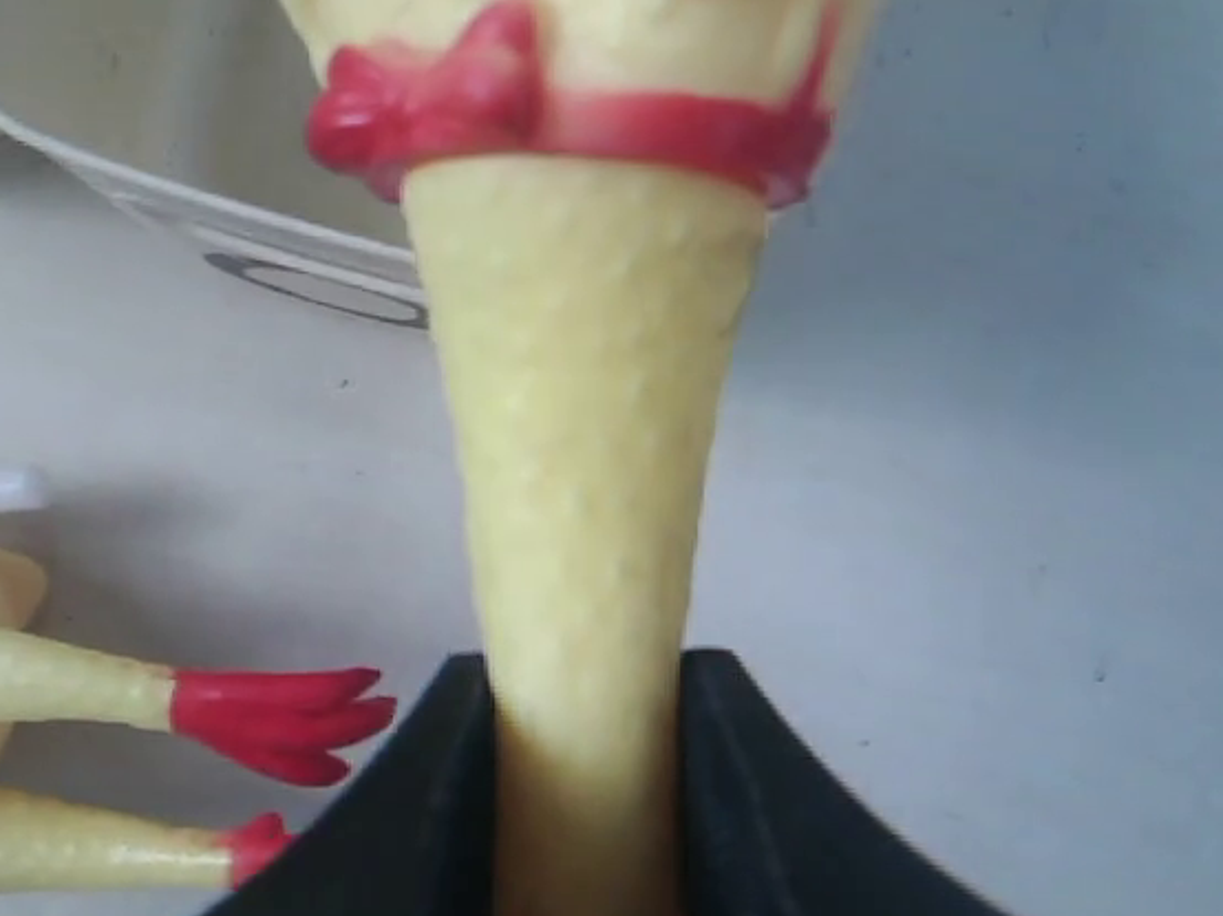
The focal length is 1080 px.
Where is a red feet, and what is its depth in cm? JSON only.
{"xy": [279, 722], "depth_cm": 22.2}
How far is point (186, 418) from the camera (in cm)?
31.9
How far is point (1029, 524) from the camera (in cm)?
34.9
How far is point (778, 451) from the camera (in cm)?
34.1
